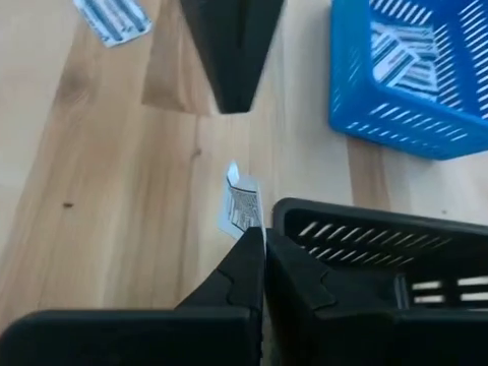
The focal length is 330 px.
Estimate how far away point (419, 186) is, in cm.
21.8
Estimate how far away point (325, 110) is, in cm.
22.1
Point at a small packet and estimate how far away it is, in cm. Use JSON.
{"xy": [119, 20], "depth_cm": 20.2}
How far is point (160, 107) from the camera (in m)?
0.187
